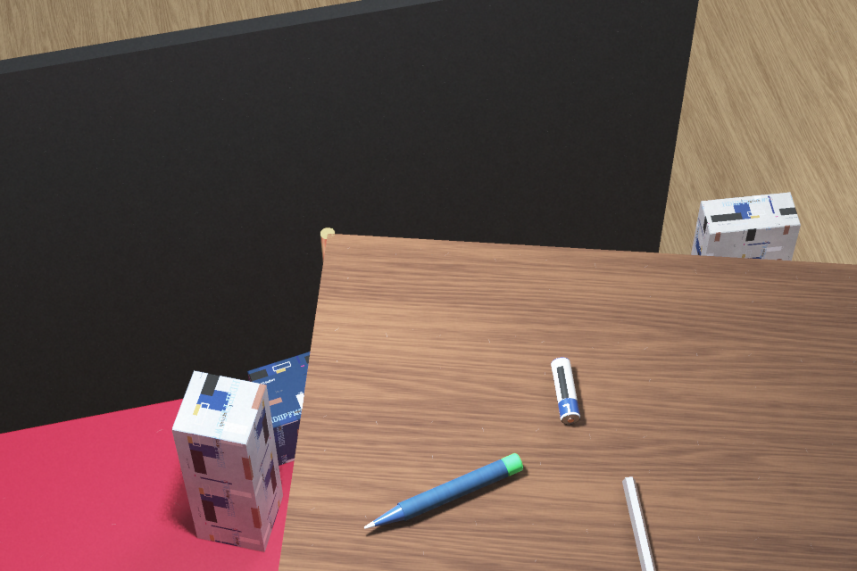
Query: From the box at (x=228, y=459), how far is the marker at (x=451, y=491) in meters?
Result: 0.34m
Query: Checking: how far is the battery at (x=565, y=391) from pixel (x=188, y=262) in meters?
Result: 0.95m
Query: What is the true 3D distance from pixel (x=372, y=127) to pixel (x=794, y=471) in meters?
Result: 0.89m
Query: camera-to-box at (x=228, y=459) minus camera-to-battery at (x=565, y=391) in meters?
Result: 0.24m
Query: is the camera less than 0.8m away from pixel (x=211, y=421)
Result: no
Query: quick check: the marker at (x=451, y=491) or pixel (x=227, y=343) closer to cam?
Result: the marker at (x=451, y=491)
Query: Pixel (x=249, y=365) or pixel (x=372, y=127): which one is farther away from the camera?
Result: pixel (x=249, y=365)
